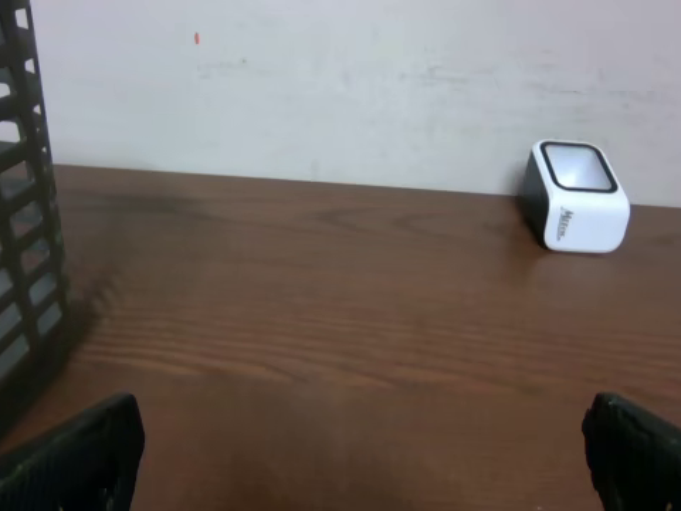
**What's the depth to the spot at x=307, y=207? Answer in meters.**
Somewhere near 0.560 m.

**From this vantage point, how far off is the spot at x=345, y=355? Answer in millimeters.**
Estimated at 347 mm.

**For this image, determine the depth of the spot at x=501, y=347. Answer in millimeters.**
Estimated at 361 mm.

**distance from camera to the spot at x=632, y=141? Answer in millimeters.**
It's 572 mm away.

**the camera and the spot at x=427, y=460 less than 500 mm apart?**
yes

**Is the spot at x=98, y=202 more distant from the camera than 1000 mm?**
no

